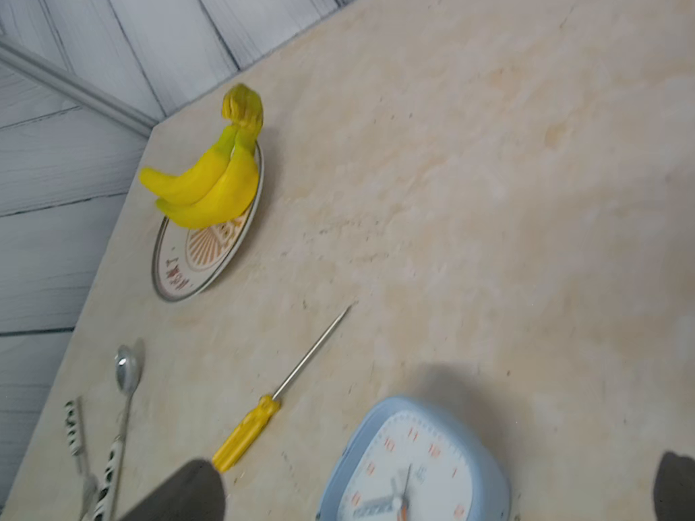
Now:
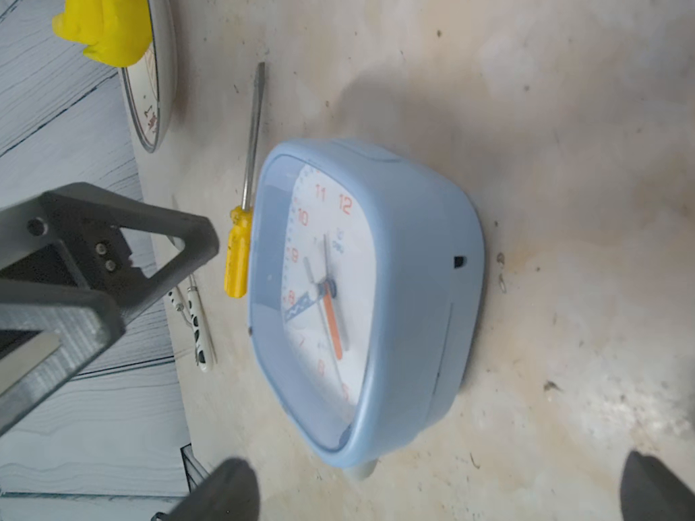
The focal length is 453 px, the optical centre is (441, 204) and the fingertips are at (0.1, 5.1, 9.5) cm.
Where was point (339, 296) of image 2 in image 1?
[410, 511]
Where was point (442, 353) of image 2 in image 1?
out of view
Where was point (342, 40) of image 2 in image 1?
[432, 336]
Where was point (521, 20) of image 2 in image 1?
[560, 394]
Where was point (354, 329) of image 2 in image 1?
out of view
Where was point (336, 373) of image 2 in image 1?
out of view
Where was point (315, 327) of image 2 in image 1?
out of view
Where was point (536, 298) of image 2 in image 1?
out of view
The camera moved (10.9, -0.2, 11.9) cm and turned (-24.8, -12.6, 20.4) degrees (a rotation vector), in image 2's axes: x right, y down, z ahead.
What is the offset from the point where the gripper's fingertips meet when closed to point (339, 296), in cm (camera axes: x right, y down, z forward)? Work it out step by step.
Same point in image 1: (410, 511)
Lens distortion: small
Corrected for the turn = (410, 511) rotated by (24.8, 12.6, -20.4) degrees = (570, 262)
Disparity in x = 570 - 339 = 231 px
Pixels from centre = 570 - 441 = 129 px
Depth = (focal length * move right - pixels from centre * move ahead) / disparity = (453 * 10.9 - 129 * 11.9) / 231 = (4937.7 - 1535.1) / 231 = 3402.6 / 231 = 14.7 cm
Right of the camera ~ -3.3 cm
Down from the camera ~ 2.8 cm
Offset = (right, down, depth) - fingertips = (-3.3, 2.8, 14.7) - (0.1, 5.1, 9.5) = (-3.4, -2.3, 5.2) cm
Is that point where the fingertips would close? no
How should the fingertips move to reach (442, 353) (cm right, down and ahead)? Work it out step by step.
Same point in image 1: out of view, so can't triangulate
Depth ~ 13.1 cm
Right of the camera ~ 0.0 cm
Down from the camera ~ 4.0 cm
Offset = (right, down, depth) - fingertips = (0.0, 4.0, 13.1) - (0.1, 5.1, 9.5) = (-0.1, -1.1, 3.6) cm
Is that point where the fingertips would close? no
